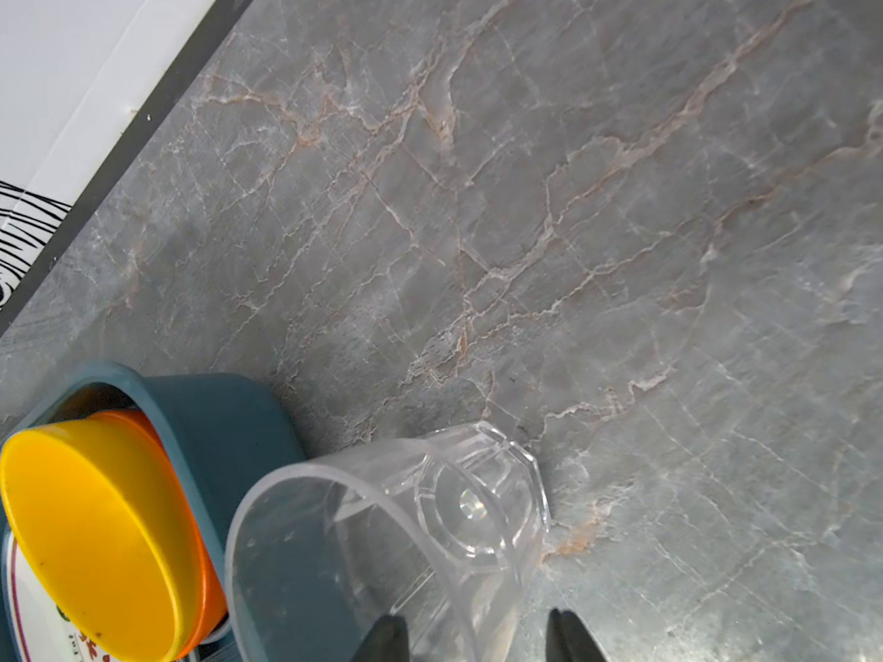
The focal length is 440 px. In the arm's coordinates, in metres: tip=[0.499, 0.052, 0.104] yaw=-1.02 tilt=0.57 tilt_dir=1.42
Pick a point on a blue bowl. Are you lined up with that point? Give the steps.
Blue bowl: pixel (220, 422)
Where the gripper would land: (569, 492)
Gap right in the image ≈ -0.136 m
Gap up in the image ≈ 0.026 m
Image right, in the arm's axes = (cos(yaw), sin(yaw)) = (cos(-1.02), sin(-1.02)) = (0.523, -0.852)
Image up, in the arm's axes = (-sin(yaw), cos(yaw)) = (0.852, 0.523)
Move = gap right · image right + gap up · image up = -0.136 · (0.523, -0.852) + 0.026 · (0.852, 0.523) = (-0.049, 0.129) m
Target = tip + move = (0.499, 0.052) + (-0.049, 0.129) = (0.450, 0.181) m
Distance to move = √((-0.049)² + 0.129²) = 0.138 m
Lined up (within 0.02 m)? 0.138 ≥ 0.02, so no
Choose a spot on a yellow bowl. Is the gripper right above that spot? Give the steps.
Yellow bowl: pixel (106, 537)
Where the gripper would land: (569, 492)
Gap right in the image ≈ -0.223 m
Gap up in the image ≈ -0.036 m
Image right, in the arm's axes = (cos(yaw), sin(yaw)) = (cos(-1.02), sin(-1.02)) = (0.523, -0.852)
Image up, in the arm's axes = (-sin(yaw), cos(yaw)) = (0.852, 0.523)
Move = gap right · image right + gap up · image up = -0.223 · (0.523, -0.852) + (-0.036) · (0.852, 0.523) = (-0.147, 0.171) m
Target = tip + move = (0.499, 0.052) + (-0.147, 0.171) = (0.352, 0.223) m
Distance to move = √((-0.147)² + 0.171²) = 0.225 m
Lined up (within 0.02 m)? 0.225 ≥ 0.02, so no
